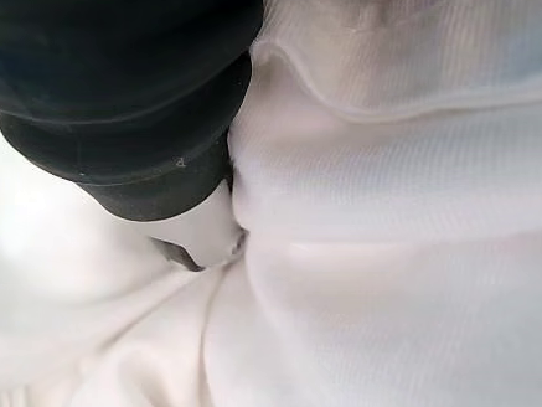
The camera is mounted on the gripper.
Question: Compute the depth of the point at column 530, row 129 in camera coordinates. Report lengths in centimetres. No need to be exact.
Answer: 7 cm

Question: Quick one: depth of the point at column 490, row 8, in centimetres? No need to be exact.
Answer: 6 cm

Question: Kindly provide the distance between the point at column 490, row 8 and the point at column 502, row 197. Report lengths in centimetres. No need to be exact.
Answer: 3 cm

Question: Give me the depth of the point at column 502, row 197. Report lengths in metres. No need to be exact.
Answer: 0.07 m

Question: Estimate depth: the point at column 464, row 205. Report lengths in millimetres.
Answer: 67 mm

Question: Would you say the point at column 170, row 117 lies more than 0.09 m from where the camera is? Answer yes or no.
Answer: no

